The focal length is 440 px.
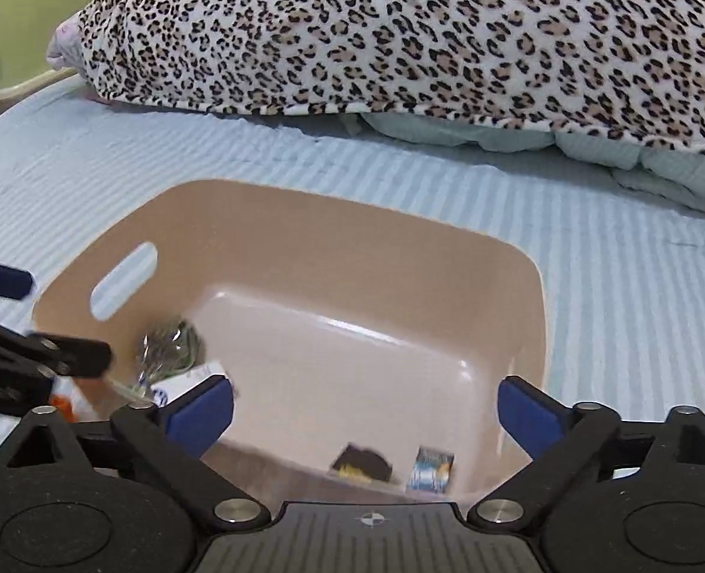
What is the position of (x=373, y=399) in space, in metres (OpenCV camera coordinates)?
(0.015, 0.085, 0.329)

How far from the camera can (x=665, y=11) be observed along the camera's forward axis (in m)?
0.40

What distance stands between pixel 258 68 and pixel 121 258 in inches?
17.94

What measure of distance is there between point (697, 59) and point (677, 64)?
34 mm

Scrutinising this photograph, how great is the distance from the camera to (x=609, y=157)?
58.3cm

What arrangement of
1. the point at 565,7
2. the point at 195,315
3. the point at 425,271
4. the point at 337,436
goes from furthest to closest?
the point at 565,7 → the point at 195,315 → the point at 425,271 → the point at 337,436

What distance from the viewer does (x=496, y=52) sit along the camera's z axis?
0.50 meters

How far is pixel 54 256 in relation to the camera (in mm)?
429

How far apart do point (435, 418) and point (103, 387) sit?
22.8 centimetres

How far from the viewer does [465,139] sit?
0.64 metres

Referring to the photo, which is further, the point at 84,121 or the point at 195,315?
the point at 84,121

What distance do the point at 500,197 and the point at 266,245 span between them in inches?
12.97

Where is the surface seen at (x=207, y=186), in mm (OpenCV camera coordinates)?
(-122, -83, 353)

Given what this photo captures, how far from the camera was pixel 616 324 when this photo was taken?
1.237 feet

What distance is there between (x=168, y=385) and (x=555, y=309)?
0.35 meters

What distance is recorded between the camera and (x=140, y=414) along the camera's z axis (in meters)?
0.09

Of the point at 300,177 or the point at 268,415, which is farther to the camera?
the point at 300,177

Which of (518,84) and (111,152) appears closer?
(518,84)

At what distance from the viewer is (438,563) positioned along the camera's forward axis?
48 mm

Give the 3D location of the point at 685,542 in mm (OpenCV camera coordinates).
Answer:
(45, 36, 41)

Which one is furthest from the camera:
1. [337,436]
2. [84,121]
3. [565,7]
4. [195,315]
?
[84,121]

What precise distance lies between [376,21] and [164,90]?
0.43 meters

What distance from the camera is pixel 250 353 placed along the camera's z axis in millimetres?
361
